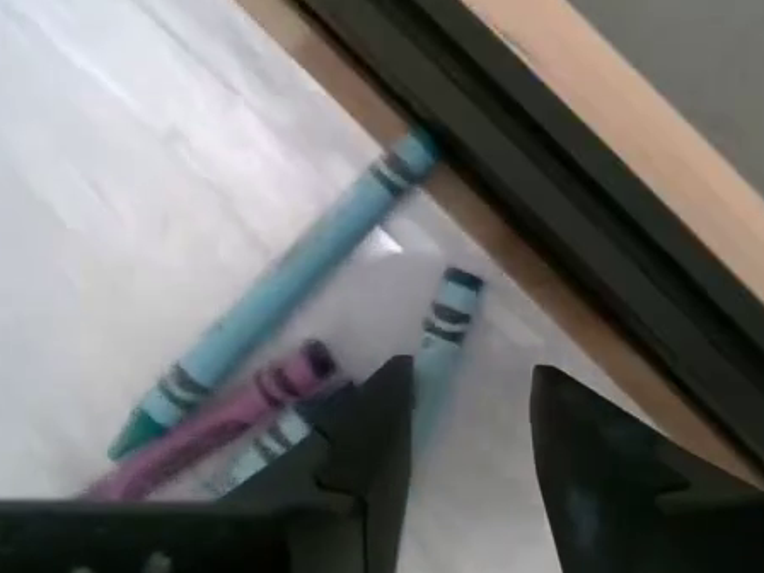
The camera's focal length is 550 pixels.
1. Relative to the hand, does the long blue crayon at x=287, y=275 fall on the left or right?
Left.
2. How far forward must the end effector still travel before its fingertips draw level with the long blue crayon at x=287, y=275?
15 millimeters.
